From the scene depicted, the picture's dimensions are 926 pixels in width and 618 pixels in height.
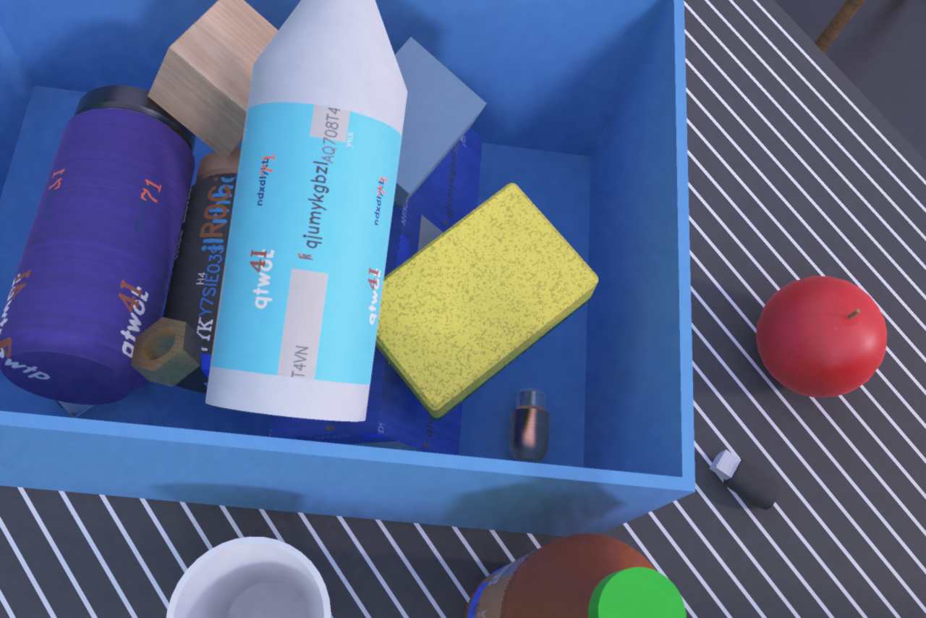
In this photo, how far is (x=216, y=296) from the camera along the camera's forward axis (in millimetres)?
429

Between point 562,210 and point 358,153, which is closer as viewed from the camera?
point 358,153

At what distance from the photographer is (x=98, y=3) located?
0.492 m

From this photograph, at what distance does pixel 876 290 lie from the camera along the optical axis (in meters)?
0.596

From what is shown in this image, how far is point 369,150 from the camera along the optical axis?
1.158ft

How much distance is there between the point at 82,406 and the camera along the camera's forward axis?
487mm

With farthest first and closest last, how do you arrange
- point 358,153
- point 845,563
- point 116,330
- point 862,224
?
1. point 862,224
2. point 845,563
3. point 116,330
4. point 358,153

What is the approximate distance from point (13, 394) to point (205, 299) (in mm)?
159

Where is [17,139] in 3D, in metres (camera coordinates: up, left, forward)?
(0.107, 0.281, 0.556)

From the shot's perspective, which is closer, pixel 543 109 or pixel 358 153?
pixel 358 153

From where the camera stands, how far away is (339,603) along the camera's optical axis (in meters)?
0.485

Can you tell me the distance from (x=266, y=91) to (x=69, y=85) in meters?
0.285

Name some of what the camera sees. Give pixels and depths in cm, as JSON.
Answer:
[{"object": "plug", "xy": [529, 427], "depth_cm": 50.7}]

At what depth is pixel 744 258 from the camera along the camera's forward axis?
1.945ft

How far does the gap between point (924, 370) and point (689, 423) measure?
0.298 meters

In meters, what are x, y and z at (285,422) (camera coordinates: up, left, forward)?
(-0.057, 0.090, 0.448)

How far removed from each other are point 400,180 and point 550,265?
0.081 metres

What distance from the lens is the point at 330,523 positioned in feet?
1.640
